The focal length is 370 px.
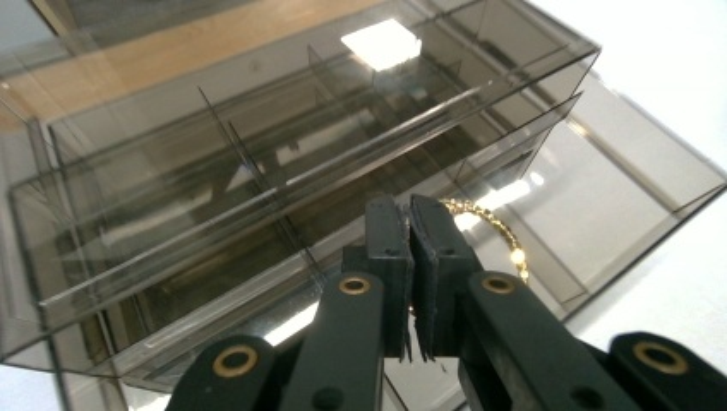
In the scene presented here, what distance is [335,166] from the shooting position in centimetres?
12.8

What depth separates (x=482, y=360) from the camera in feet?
0.233

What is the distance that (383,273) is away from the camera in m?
0.080

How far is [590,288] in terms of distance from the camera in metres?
0.214

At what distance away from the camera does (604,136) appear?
0.899 ft

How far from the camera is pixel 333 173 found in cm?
12.7

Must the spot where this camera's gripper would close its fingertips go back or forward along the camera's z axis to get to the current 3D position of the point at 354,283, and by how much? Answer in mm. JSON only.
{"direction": "back", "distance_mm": 39}

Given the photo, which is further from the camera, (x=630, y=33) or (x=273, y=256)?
(x=630, y=33)

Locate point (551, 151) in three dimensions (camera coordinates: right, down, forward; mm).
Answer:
(134, -39, 265)

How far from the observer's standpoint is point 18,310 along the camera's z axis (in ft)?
0.327

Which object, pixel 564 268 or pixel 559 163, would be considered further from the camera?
pixel 559 163

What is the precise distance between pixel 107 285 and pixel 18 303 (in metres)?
0.022

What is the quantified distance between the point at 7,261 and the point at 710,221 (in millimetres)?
352

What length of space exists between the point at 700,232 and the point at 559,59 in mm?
170

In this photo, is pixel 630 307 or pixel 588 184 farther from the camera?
pixel 588 184

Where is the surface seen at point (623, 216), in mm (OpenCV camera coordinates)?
(168, 7, 239)

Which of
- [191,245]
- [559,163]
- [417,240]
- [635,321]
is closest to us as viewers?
[417,240]

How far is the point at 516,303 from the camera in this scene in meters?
0.066

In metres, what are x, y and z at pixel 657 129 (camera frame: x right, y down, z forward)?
(0.222, -0.058, 0.279)

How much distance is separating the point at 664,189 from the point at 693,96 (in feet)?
0.356

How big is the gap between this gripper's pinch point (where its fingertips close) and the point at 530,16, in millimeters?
136

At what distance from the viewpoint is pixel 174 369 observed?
159 mm

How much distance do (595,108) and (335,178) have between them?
0.850ft

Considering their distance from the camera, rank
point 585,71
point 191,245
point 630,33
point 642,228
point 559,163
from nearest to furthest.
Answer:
point 191,245 < point 585,71 < point 642,228 < point 559,163 < point 630,33

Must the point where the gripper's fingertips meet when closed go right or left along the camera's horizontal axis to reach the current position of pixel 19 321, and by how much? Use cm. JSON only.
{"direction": "left", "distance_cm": 10.1}

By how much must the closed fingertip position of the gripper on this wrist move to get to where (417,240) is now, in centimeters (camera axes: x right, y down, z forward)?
(0.3, 0.1, -2.5)

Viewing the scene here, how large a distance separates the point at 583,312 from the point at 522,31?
154 mm
